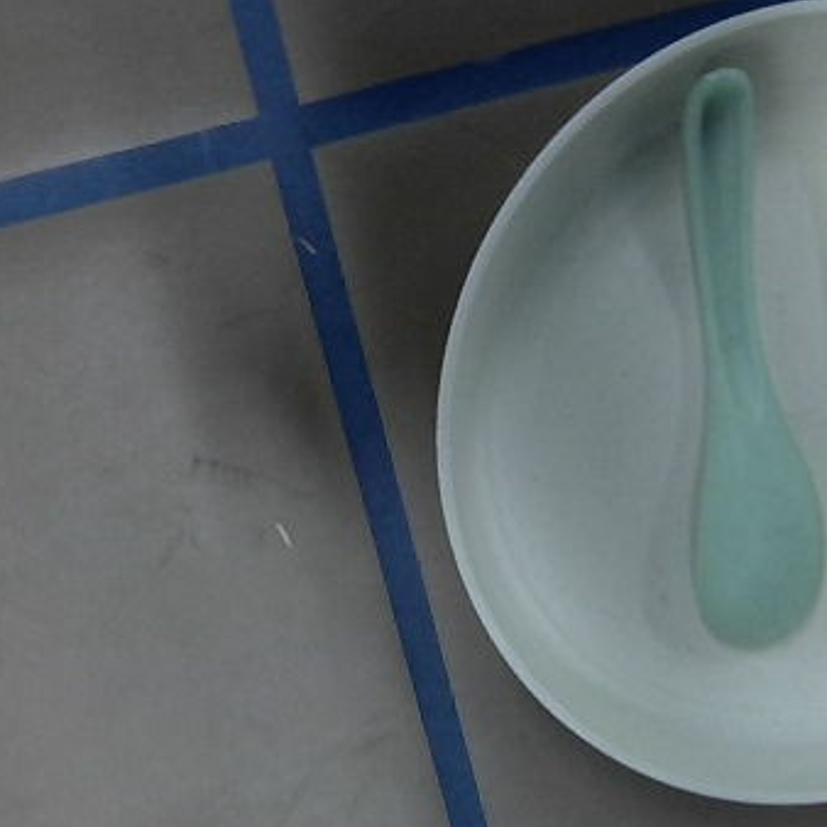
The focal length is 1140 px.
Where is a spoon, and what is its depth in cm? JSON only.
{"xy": [757, 502], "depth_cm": 31.3}
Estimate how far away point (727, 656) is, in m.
0.33
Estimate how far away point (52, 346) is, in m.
0.28
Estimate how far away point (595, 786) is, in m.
0.34
